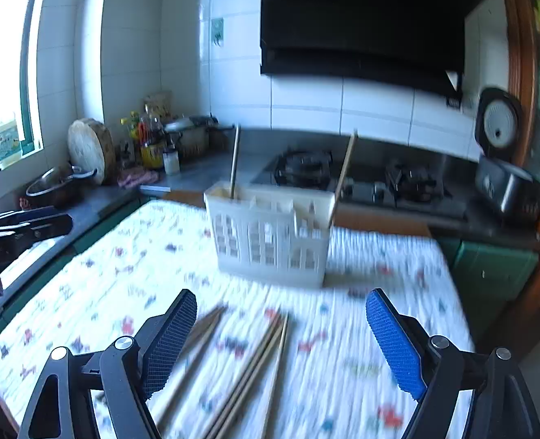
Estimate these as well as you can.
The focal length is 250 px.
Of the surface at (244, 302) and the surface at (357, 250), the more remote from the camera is the surface at (357, 250).
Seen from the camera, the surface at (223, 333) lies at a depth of 32.2 cm.
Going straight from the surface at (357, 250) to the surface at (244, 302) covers 25.7 cm.
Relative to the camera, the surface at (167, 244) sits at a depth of 51.9 cm.
